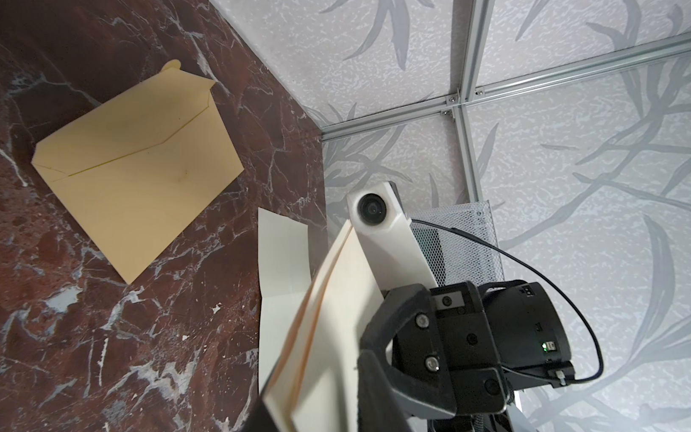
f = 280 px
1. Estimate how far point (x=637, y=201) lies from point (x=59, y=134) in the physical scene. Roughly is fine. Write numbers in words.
nine hundred thirty-eight millimetres
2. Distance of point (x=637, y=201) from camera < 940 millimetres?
yes
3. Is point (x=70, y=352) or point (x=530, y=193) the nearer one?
point (x=70, y=352)
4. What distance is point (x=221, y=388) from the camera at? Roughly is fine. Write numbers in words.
three hundred thirty millimetres
